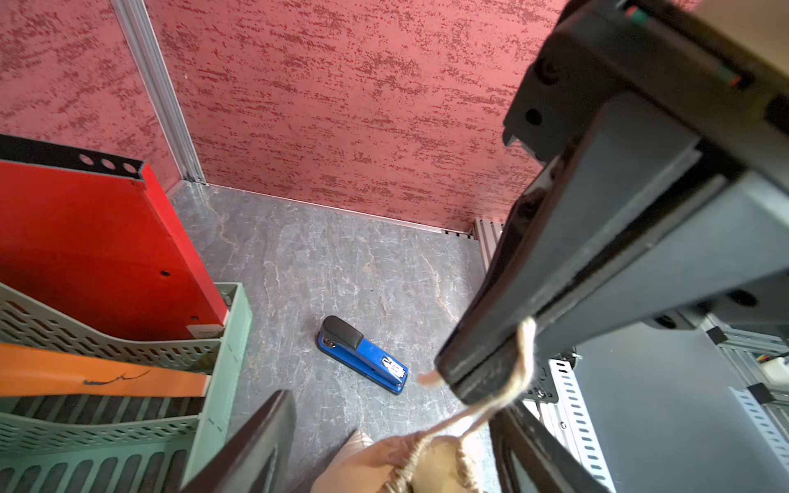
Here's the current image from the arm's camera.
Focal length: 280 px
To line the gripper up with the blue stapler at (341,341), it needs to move 75 millimeters left.
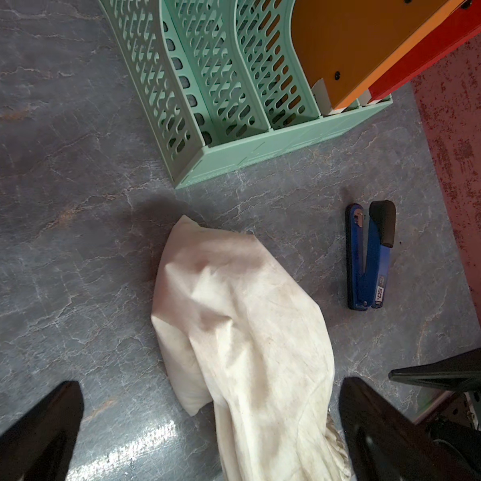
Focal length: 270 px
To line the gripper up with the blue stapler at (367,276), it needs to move 225 millimeters right.
